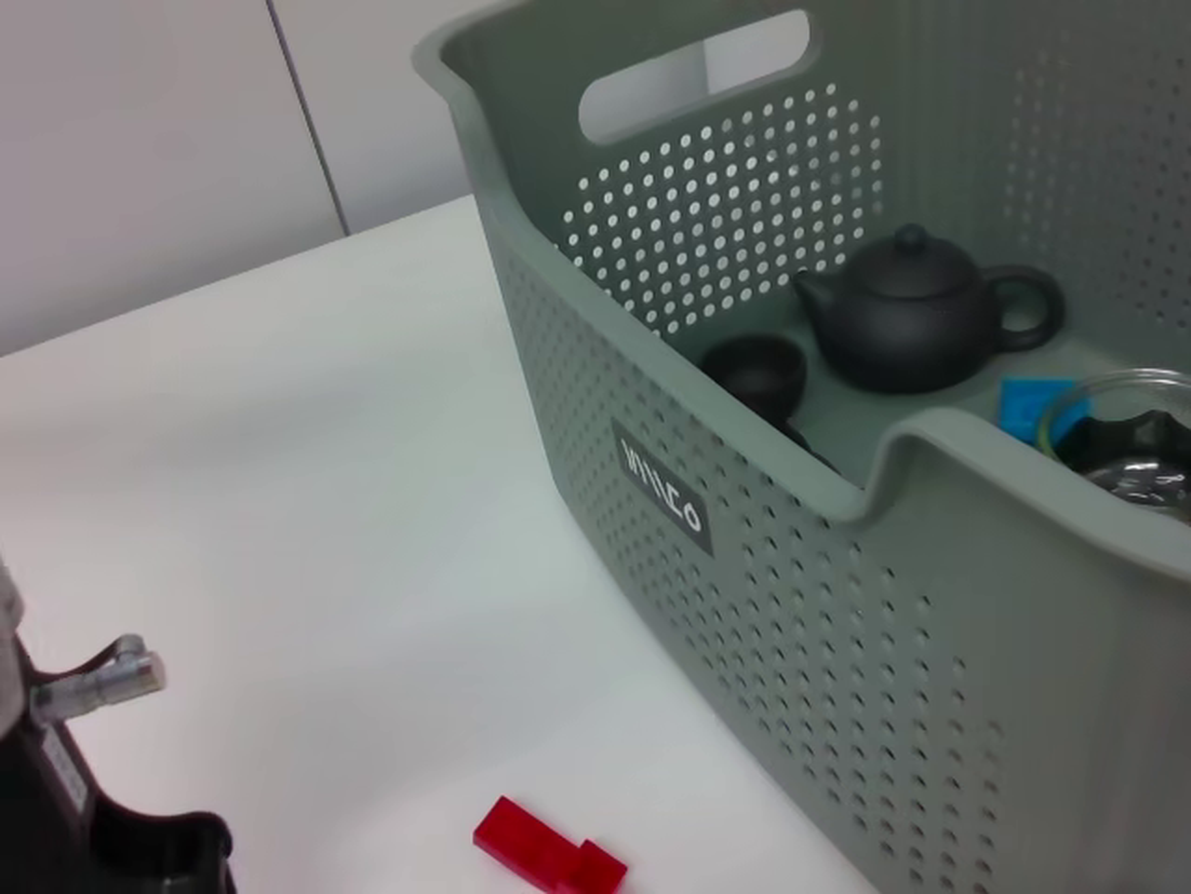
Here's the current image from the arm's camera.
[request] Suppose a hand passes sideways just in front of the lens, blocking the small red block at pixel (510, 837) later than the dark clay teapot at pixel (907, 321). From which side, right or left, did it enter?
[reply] right
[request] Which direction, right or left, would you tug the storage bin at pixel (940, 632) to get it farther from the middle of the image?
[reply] right
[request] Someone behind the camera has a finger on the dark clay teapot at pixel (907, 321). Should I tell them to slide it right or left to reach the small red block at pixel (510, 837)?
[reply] left
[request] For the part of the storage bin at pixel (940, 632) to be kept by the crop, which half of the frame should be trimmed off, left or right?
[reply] left
